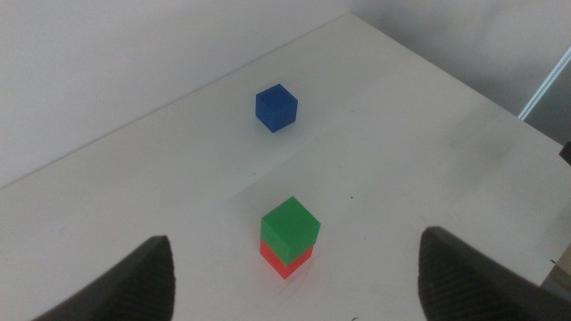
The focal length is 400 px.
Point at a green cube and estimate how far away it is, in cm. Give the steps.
Pixel: (290, 226)
Endpoints: (269, 247), (309, 212)
Apparent span = √((309 - 269)² + (247 - 212)²) = 53 px
Actual span ≈ 6.7 cm
Depth = focal length · actual span / apparent span = 400 · 6.7 / 53 = 50.6 cm
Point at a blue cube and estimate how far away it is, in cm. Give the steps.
Pixel: (277, 102)
Endpoints: (266, 89), (286, 125)
Apparent span = √((286 - 266)² + (125 - 89)²) = 41 px
Actual span ≈ 6.9 cm
Depth = focal length · actual span / apparent span = 400 · 6.9 / 41 = 67.3 cm
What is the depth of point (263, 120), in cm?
71.6
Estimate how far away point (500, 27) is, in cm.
83.1
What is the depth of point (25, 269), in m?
0.544
